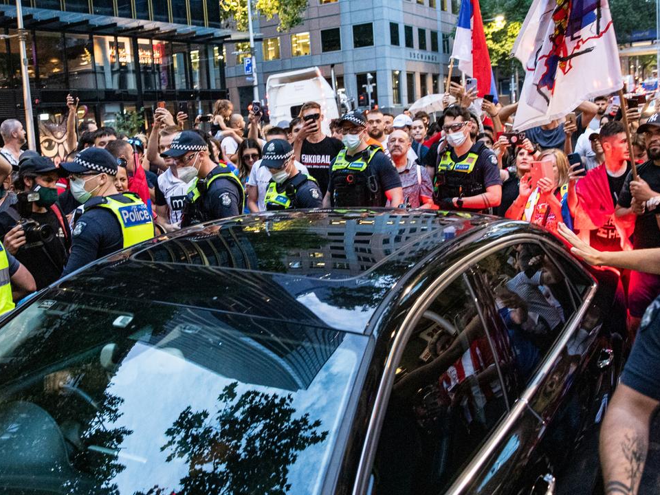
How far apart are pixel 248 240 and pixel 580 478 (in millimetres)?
1620

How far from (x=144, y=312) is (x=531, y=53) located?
4.33 m

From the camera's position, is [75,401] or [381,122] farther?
[381,122]

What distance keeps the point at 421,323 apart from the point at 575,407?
105 cm

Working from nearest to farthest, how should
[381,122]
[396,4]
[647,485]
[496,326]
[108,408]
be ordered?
[108,408] < [496,326] < [647,485] < [381,122] < [396,4]

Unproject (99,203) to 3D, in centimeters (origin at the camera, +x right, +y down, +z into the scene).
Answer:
(-142, -27, 426)

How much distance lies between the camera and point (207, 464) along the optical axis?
1850 mm

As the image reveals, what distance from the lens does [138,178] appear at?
24.3ft

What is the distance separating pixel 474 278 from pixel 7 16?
26.9 m

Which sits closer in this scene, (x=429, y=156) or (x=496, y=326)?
(x=496, y=326)

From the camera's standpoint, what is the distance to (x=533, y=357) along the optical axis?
2.69 metres

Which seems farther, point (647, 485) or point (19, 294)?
point (19, 294)

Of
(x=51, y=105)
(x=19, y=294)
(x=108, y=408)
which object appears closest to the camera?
(x=108, y=408)

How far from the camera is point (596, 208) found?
560cm

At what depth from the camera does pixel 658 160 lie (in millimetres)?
5111

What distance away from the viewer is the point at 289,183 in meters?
6.21

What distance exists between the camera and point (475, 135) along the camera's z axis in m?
8.26

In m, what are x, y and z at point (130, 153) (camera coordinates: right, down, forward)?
(-1.98, -0.93, 6.87)

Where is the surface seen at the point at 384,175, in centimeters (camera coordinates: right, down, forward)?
(52, -68, 656)

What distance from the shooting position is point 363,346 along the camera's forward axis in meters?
1.95

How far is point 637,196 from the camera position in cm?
475

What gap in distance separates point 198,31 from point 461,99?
27.2 m

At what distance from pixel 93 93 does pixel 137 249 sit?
96.1 ft
